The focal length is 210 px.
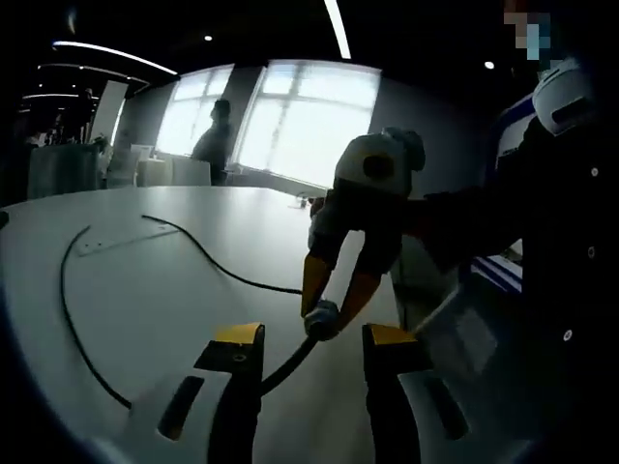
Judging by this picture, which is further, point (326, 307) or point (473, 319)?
point (473, 319)

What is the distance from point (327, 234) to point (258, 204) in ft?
3.278

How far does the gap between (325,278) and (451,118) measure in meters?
2.694

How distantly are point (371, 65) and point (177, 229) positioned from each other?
9.445 ft

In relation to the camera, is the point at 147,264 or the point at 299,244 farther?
the point at 299,244

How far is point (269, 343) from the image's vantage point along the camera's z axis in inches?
9.24

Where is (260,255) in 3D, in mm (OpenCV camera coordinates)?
(-129, 54, 488)

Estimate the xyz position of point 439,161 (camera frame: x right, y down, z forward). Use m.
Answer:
(1.451, -0.823, 1.927)

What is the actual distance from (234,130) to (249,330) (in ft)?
11.180

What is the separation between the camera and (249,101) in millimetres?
2633

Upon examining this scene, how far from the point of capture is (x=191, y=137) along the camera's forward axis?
3.097m

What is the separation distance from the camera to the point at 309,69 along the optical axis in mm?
2279

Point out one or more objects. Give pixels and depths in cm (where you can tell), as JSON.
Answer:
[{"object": "gland", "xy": [322, 316], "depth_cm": 12.5}, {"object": "cable", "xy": [286, 364]}]

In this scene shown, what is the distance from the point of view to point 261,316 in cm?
28.3

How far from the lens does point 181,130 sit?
10.299 ft

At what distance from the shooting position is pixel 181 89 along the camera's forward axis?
2.987 metres

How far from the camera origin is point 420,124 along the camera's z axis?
1914 mm

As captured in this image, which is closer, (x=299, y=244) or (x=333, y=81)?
(x=299, y=244)
